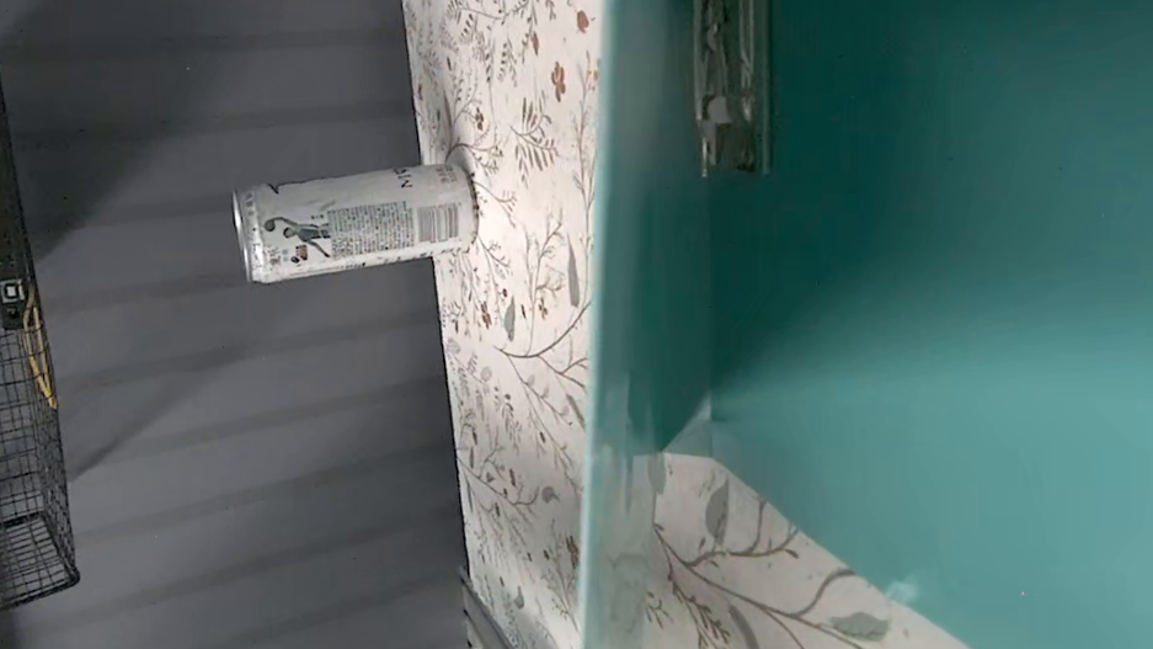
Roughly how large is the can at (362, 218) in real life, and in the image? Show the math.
Physical size ≈ 14.3 cm
Opposite edges: (240, 237), (474, 201)
Size in pixels = √((474 - 240)² + (237 - 201)²) = 237 px
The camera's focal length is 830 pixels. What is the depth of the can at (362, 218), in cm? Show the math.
Depth = focal length × physical size / size in pixels = 830 × 14.3 / 237 = 50.1 cm
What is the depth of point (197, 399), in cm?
65.6
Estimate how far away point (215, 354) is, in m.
0.659
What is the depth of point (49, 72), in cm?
59.6
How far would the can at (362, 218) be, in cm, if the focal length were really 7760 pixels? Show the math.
Depth = focal length × physical size / size in pixels = 7760 × 14.3 / 237 = 468.2 cm
